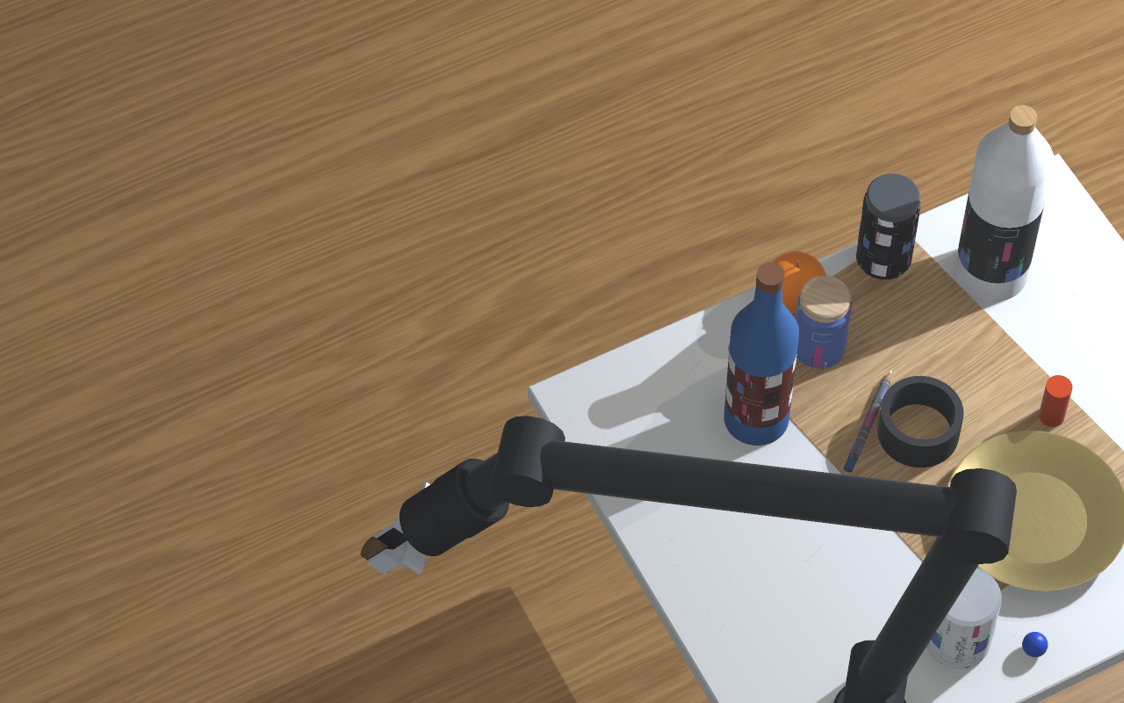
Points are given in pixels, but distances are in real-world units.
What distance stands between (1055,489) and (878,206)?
1.260 ft

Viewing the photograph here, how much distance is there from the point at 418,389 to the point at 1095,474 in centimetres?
126.2

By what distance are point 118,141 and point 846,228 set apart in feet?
3.684

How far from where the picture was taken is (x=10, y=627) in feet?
13.962

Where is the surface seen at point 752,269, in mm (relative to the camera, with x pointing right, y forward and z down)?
(285, 4572, -123)

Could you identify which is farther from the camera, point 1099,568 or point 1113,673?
point 1113,673

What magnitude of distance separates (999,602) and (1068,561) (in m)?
0.174

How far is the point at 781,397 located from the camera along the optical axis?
3472 millimetres

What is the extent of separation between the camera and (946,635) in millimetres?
3337

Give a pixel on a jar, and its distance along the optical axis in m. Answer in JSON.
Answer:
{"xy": [888, 227], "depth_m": 3.570}

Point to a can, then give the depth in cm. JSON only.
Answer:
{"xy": [969, 624], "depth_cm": 330.3}

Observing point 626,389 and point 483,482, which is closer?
point 483,482

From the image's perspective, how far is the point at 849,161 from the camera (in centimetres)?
467.8

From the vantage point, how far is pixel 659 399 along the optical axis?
3.582 meters

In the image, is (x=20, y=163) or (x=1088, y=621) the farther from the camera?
(x=20, y=163)

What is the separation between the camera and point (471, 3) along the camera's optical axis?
4.844 m

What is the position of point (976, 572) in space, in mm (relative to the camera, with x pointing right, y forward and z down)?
(452, 3334, 240)

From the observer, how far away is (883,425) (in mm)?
3512

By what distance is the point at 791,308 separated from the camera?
3610mm
